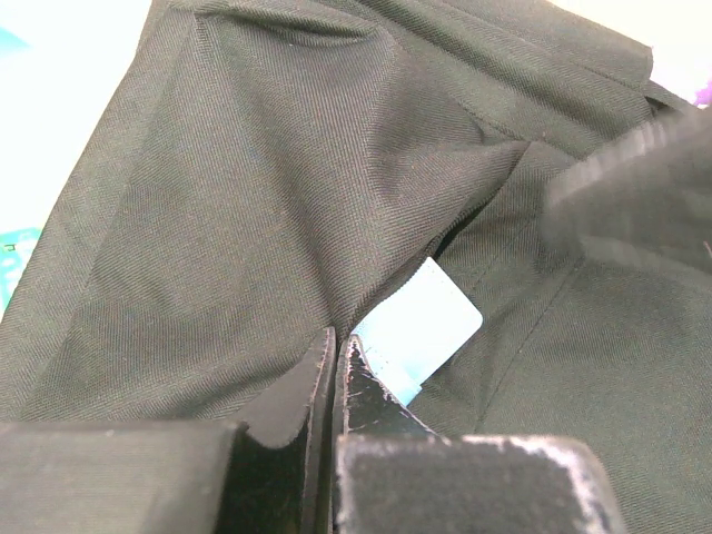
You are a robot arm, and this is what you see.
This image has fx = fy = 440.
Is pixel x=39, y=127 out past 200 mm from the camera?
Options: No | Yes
Yes
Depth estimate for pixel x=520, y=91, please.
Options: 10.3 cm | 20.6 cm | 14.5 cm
20.6 cm
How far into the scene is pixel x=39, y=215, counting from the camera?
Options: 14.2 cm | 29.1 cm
29.1 cm
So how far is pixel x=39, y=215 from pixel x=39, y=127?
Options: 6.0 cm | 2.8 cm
6.0 cm
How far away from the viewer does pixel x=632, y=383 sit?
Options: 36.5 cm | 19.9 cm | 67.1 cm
19.9 cm
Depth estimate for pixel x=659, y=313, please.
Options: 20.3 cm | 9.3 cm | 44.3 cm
20.3 cm
